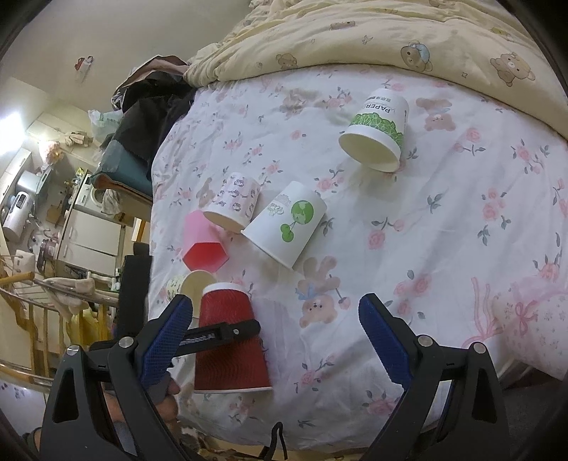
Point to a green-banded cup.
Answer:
(378, 128)

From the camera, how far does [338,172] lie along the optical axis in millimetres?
268

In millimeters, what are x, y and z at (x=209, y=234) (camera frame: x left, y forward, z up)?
(96, 311, 2)

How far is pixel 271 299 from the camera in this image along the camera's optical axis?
0.873ft

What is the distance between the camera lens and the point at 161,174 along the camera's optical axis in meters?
0.585

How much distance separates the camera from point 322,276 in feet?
0.772

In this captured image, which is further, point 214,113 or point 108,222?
point 108,222

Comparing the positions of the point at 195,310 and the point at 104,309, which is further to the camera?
the point at 104,309

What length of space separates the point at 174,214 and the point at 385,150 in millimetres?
440

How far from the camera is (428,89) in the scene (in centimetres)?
19.4

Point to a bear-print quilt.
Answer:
(391, 39)

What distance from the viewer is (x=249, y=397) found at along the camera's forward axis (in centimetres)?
21.8

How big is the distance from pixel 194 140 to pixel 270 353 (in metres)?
0.547

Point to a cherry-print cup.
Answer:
(288,223)

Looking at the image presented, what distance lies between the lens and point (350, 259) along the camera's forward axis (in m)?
0.224

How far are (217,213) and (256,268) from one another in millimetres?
92

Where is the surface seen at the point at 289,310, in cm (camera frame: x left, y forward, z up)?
(-1.7, 24.4, -8.7)

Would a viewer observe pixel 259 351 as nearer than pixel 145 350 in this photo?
No

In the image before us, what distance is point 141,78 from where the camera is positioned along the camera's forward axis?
2.719 ft

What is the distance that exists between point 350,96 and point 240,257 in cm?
30.2
